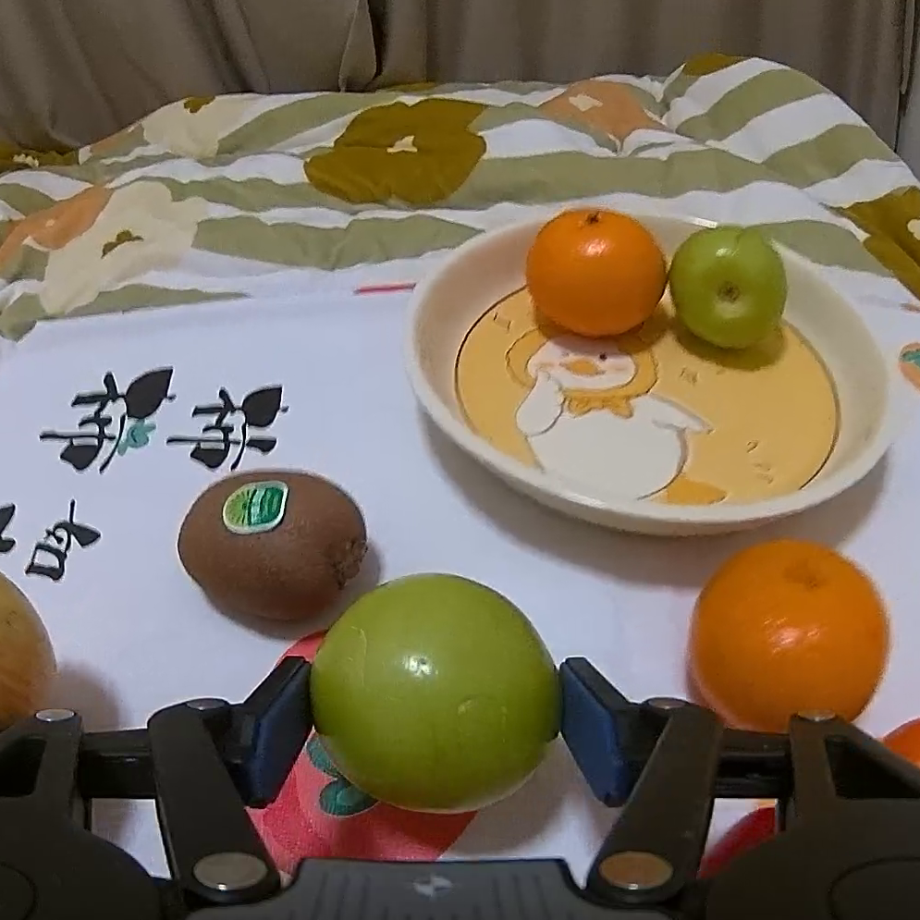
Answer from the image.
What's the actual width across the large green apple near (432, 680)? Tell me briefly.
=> The large green apple near (432, 680) is roughly 4.6cm across.
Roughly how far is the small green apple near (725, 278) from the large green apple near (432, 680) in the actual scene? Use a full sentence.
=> The direct distance between the small green apple near (725, 278) and the large green apple near (432, 680) works out to 21.9cm.
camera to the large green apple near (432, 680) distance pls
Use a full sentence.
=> From the lens, the large green apple near (432, 680) is about 12.0cm away.
